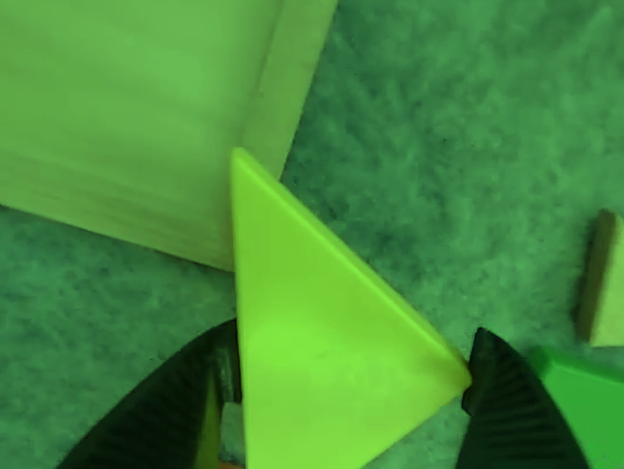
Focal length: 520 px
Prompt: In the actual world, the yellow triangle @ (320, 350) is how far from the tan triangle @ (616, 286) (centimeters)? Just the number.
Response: 7.3

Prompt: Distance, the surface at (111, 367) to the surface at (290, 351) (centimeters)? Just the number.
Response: 5.6

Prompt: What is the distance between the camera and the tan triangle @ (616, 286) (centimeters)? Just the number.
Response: 12.5

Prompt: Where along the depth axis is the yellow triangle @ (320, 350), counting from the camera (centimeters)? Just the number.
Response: 10.9

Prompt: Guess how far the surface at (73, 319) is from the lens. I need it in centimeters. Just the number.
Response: 13.2

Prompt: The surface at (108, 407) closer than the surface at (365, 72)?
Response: No

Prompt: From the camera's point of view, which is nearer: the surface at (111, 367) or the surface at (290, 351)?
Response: surface at (290, 351)

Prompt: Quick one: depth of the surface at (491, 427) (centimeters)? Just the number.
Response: 9.2

